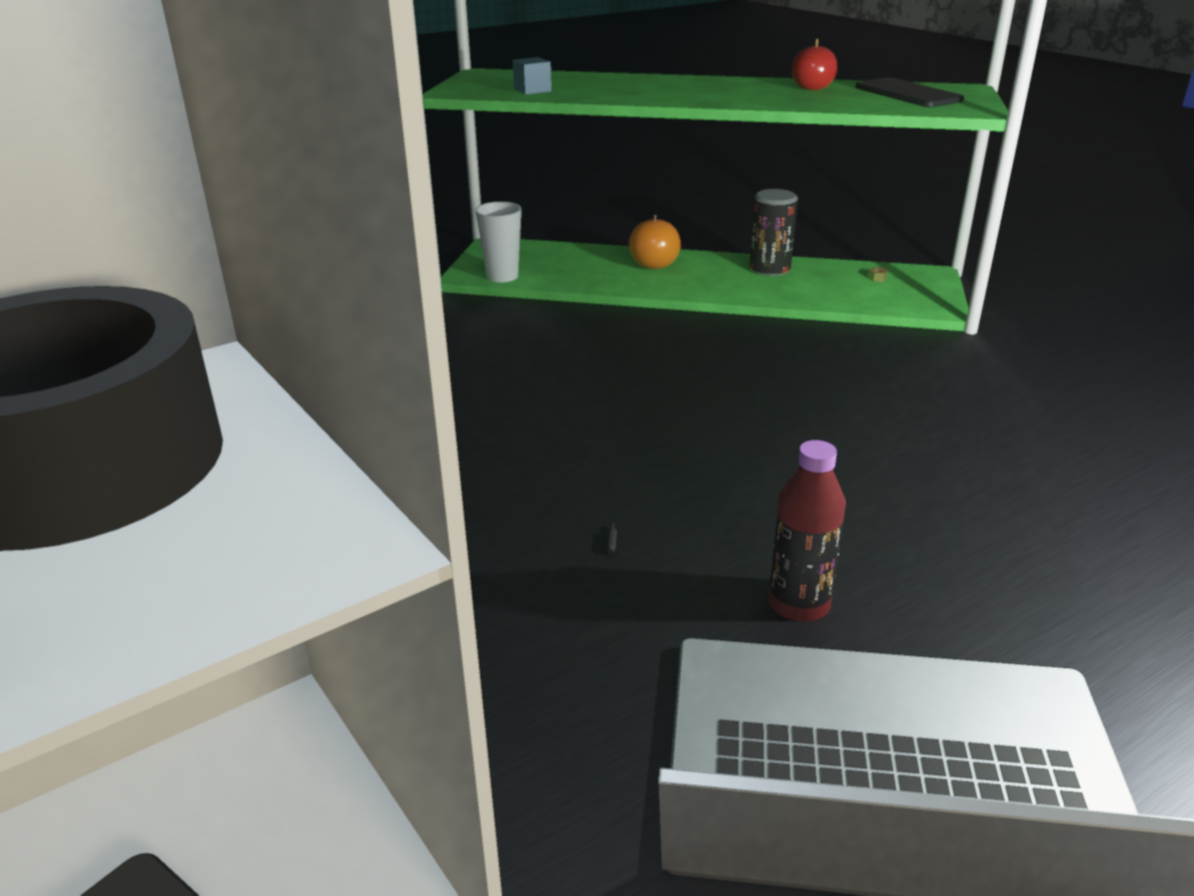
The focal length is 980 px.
- Measure the bottle at (807, 536) to point (323, 499), straight line.
- I get 578 millimetres.
- Checking: how far is point (1002, 503) from the laptop at (902, 749)?
- Roughly 395 millimetres in a straight line.
- In this picture, how far from the camera is the bottle at (807, 536)?
- It's roughly 841 millimetres from the lens.
- Checking: how far is the laptop at (902, 749) from my camera right now?
- It's 748 millimetres away.
- Which is more close to camera, point (962, 725) or point (221, 70)?
- Point (221, 70) is nearer the lens.
- If I drew a straight line from point (962, 725) to point (221, 70), how long would it be?
- 691 millimetres or so.
